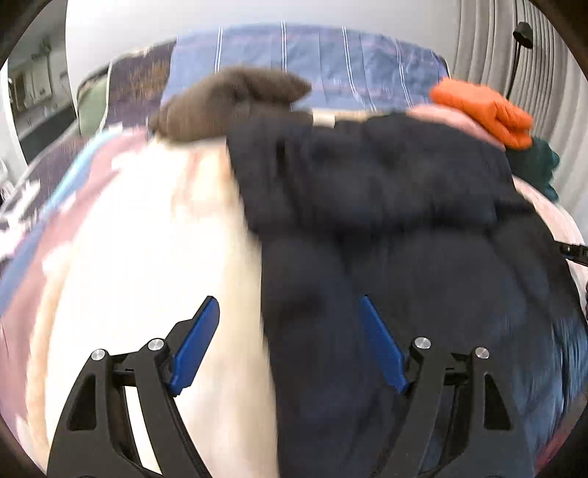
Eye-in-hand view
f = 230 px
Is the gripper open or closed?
It is open.
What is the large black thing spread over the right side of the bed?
It is a piece of black fabric, probably a garment.
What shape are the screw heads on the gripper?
They are round.
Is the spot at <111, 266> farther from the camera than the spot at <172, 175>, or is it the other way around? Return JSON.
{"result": "spot at <172, 175>"}
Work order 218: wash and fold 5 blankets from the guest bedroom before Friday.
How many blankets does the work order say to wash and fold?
The work order says to wash and fold 5 blankets.
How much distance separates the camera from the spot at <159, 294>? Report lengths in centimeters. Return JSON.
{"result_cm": 15.4}
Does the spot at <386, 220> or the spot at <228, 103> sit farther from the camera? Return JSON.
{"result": "spot at <228, 103>"}
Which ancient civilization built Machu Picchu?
Machu Picchu was built by the Inca civilization.
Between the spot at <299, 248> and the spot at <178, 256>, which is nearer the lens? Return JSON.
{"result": "spot at <299, 248>"}
